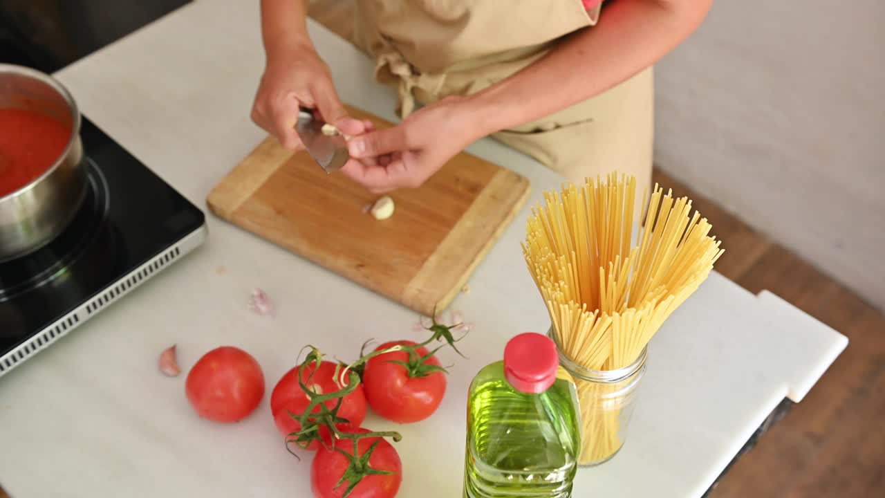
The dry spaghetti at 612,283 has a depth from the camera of 0.880 m.
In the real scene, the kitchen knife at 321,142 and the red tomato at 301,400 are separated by 0.299 m, point to point.
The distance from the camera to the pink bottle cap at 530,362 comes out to 0.856 m.
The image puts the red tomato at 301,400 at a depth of 1.021 m.
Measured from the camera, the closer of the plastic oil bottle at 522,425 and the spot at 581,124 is the plastic oil bottle at 522,425.
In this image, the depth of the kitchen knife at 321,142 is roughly 1.215 m.
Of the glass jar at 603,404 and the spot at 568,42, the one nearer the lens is the glass jar at 603,404.
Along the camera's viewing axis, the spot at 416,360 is 1.030 m out.
